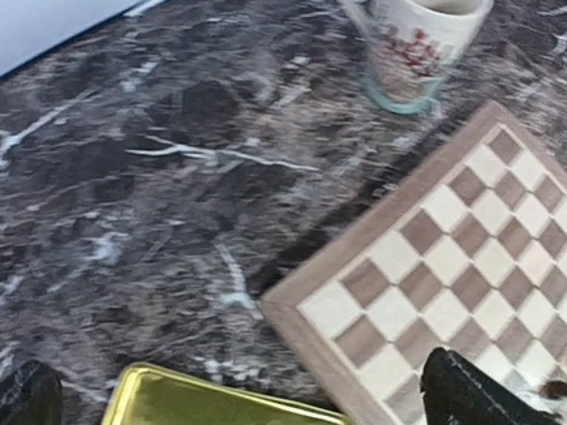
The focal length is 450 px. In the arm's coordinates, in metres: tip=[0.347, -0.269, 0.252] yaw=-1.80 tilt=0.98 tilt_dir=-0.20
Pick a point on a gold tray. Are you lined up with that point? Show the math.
Gold tray: pixel (167, 415)
Where the gripper would land, going straight down: (257, 396)
Gap right in the picture ≈ -0.066 m
Gap up in the picture ≈ -0.014 m
Picture right, in the arm's axes = (cos(yaw), sin(yaw)) = (cos(-1.80), sin(-1.80)) = (-0.227, -0.974)
Picture up, in the arm's axes = (-sin(yaw), cos(yaw)) = (0.974, -0.227)
Move = gap right · picture right + gap up · picture up = -0.066 · (-0.227, -0.974) + (-0.014) · (0.974, -0.227) = (0.001, 0.067) m
Goal = tip + move = (0.347, -0.269) + (0.001, 0.067) = (0.348, -0.202) m
Length of the move = √(0.001² + 0.067²) = 0.067 m
Lined up (within 0.02 m)? 0.067 ≥ 0.02, so no
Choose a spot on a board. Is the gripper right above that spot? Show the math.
Board: pixel (485, 260)
Where the gripper would land, going straight down: (257, 396)
Gap right in the picture ≈ 0.183 m
Gap up in the picture ≈ 0.085 m
Picture right, in the arm's axes = (cos(yaw), sin(yaw)) = (cos(-1.80), sin(-1.80)) = (-0.227, -0.974)
Picture up, in the arm's axes = (-sin(yaw), cos(yaw)) = (0.974, -0.227)
Move = gap right · picture right + gap up · picture up = 0.183 · (-0.227, -0.974) + 0.085 · (0.974, -0.227) = (0.041, -0.198) m
Goal = tip + move = (0.347, -0.269) + (0.041, -0.198) = (0.388, -0.467) m
Length of the move = √(0.041² + (-0.198)²) = 0.202 m
Lined up (within 0.02 m)? 0.202 ≥ 0.02, so no
